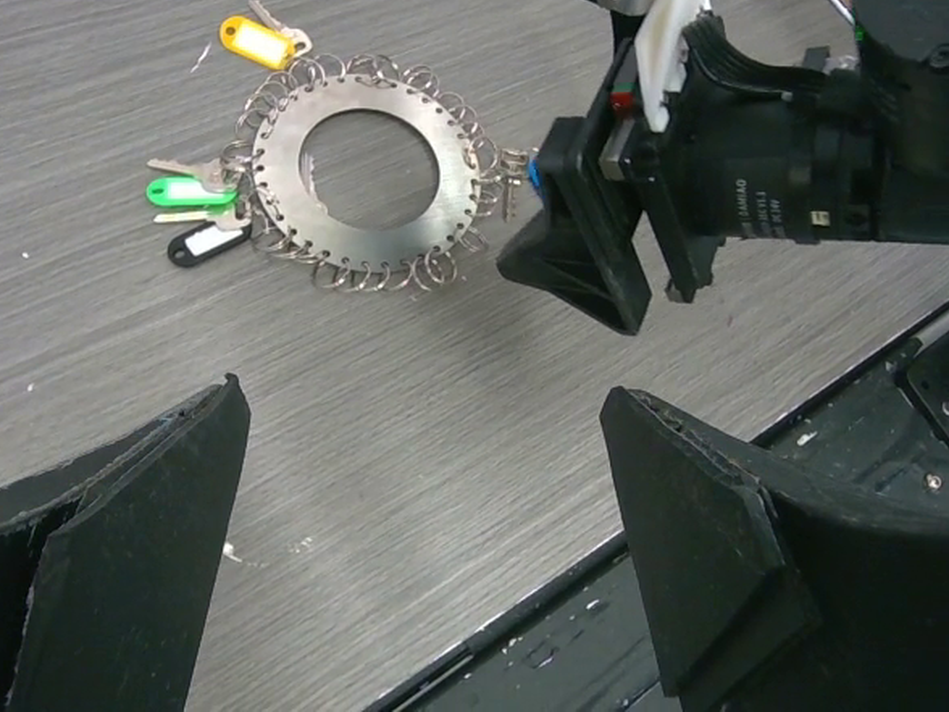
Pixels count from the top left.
Centering the tool tip on the yellow-tagged key at pixel (265, 46) calls for a sideways translation of 107 millimetres to the left.
Ignoring sideways offset, the yellow-tagged key at pixel (265, 46) is ahead of the fingertips along the gripper's axis by 312 millimetres.
Measured sideways from the fingers, the position of the green-tagged key at pixel (171, 191) is 149 millimetres to the left.
The axial distance from the jaws to the green-tagged key at pixel (171, 191) is 207 millimetres.
